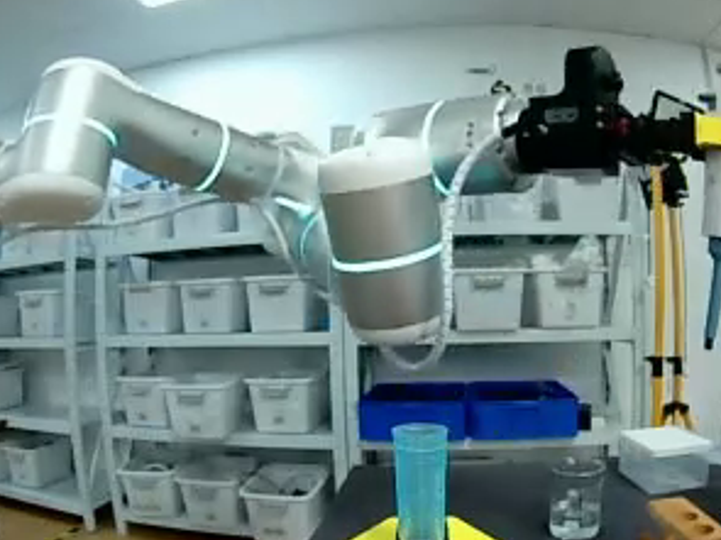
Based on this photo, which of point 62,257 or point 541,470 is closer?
point 541,470

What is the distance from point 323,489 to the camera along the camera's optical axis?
79.84 inches

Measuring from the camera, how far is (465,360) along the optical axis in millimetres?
2437

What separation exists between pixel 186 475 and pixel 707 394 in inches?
102.39

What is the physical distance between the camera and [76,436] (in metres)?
2.146

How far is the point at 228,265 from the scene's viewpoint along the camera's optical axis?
260.8 cm

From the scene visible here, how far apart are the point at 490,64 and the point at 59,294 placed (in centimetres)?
250.4

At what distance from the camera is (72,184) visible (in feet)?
1.581

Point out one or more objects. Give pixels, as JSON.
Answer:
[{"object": "small glass beaker", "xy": [580, 494]}]

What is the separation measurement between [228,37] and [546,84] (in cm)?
181.1

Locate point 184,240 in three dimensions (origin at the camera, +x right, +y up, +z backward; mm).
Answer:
(-774, 142, -2181)

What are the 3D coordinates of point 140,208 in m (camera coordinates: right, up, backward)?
(-1.020, 0.303, -2.235)

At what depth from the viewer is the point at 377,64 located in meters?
2.694

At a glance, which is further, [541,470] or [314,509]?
[314,509]

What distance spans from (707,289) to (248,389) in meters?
2.351

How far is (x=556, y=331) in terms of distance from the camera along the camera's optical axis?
6.038 feet

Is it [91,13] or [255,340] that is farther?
[91,13]

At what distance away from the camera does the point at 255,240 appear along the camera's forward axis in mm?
2111
